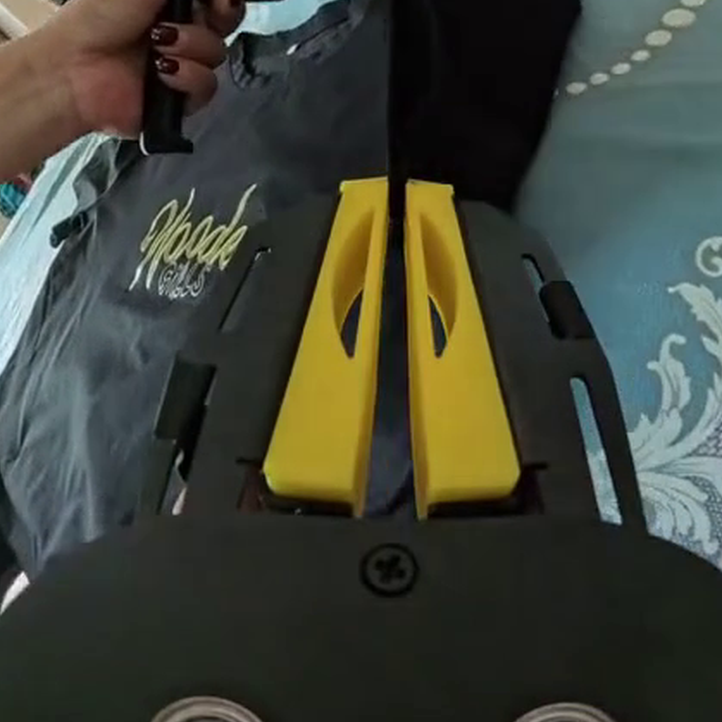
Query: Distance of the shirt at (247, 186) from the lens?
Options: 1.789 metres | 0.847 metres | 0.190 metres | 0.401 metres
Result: 0.401 metres
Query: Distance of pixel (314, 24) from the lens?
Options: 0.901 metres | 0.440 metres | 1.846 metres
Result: 0.440 metres
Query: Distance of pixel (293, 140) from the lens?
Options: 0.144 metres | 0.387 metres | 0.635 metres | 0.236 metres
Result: 0.387 metres
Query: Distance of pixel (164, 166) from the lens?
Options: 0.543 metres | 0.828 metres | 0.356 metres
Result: 0.543 metres
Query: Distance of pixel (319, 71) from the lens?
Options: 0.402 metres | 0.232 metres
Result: 0.402 metres
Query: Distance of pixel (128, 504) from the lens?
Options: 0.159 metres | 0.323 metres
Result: 0.323 metres
